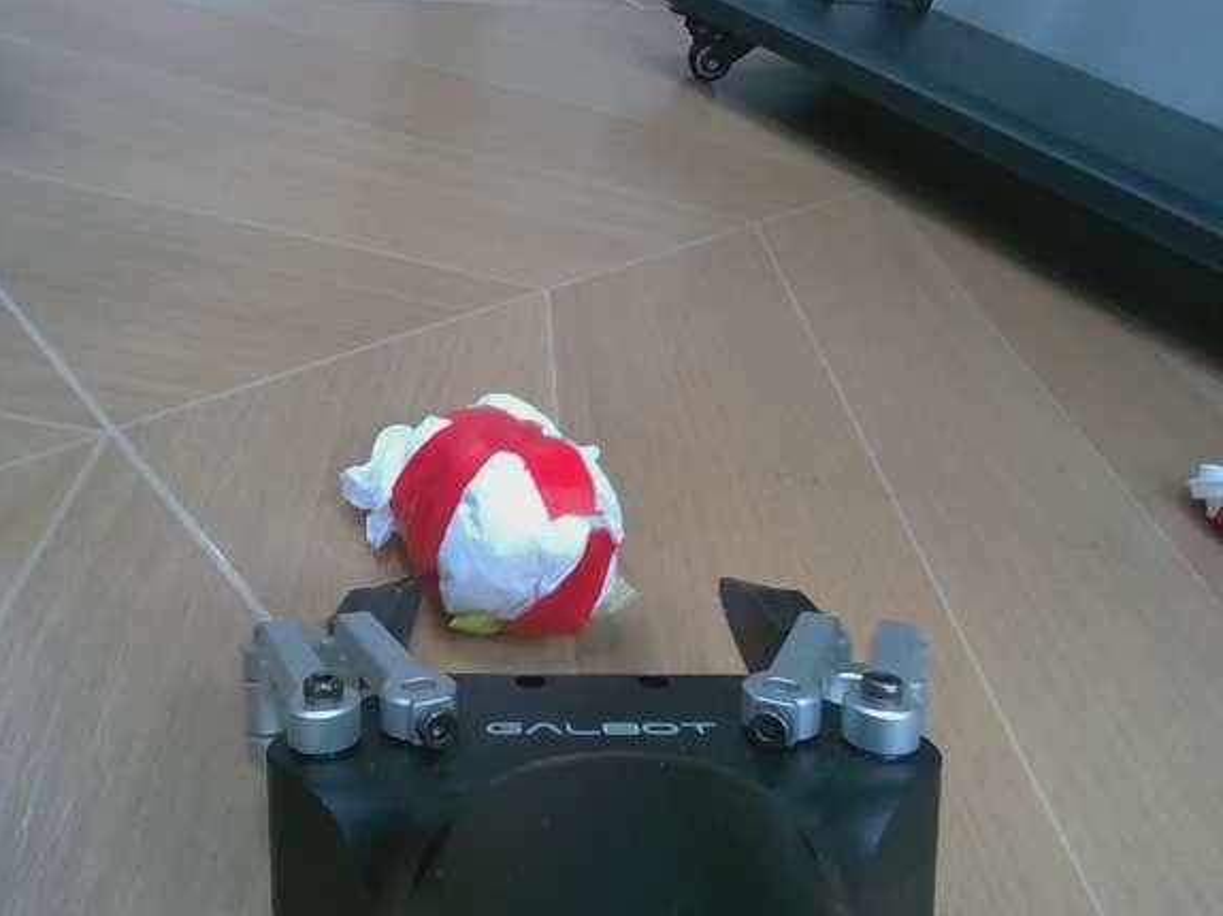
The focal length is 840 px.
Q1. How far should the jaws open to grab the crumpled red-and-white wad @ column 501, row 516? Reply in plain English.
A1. I'd put it at 2.9 inches.

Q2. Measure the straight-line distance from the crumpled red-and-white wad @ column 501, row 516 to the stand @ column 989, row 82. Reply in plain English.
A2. About 25.6 inches.

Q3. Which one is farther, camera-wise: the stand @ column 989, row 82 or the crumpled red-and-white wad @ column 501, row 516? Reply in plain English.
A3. The stand, it's more distant.

